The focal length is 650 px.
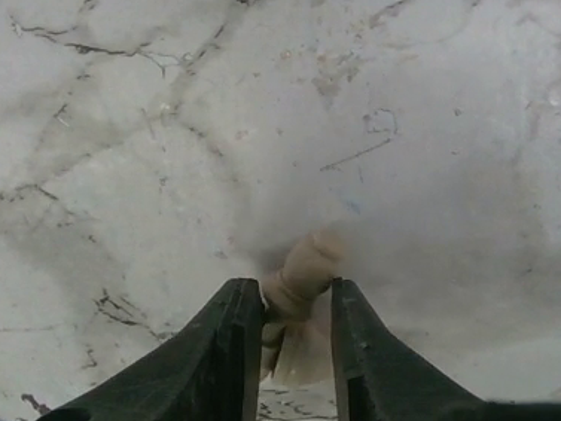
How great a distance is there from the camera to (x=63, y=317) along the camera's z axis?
0.579ft

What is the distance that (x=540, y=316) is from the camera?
154 mm

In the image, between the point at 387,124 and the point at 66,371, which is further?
the point at 66,371

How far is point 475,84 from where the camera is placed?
132 millimetres

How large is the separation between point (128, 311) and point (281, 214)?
51 mm

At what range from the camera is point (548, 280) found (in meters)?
0.149

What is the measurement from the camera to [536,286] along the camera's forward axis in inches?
5.94

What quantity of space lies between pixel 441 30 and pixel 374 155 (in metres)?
0.030

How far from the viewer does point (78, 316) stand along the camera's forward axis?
6.90 inches

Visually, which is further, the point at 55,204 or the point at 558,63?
the point at 55,204

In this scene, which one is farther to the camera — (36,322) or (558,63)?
(36,322)

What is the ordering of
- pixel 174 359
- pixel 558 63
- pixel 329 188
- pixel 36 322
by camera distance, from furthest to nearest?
pixel 36 322, pixel 329 188, pixel 558 63, pixel 174 359

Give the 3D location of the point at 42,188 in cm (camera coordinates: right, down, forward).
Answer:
(-5.7, -0.5, 15.9)

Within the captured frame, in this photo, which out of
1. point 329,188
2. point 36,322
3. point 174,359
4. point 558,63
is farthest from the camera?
point 36,322

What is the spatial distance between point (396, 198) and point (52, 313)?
97 millimetres

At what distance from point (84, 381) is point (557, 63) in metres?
0.148

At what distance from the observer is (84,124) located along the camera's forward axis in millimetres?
150

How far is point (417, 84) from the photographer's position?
0.134m

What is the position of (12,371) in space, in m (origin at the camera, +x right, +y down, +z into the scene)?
(-0.076, 0.046, 0.188)

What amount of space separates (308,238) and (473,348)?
0.051 m

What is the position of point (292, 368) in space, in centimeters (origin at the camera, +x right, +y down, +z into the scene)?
(0.3, 4.0, 16.4)

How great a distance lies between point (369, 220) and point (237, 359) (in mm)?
56

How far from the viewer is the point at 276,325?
160 mm
